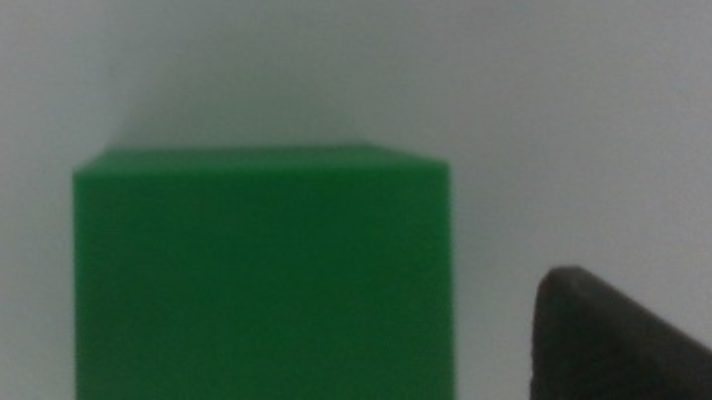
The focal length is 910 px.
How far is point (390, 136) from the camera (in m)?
0.163
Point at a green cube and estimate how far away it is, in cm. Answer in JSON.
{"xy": [267, 318], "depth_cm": 13.4}
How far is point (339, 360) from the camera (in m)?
0.135
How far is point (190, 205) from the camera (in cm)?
13.4
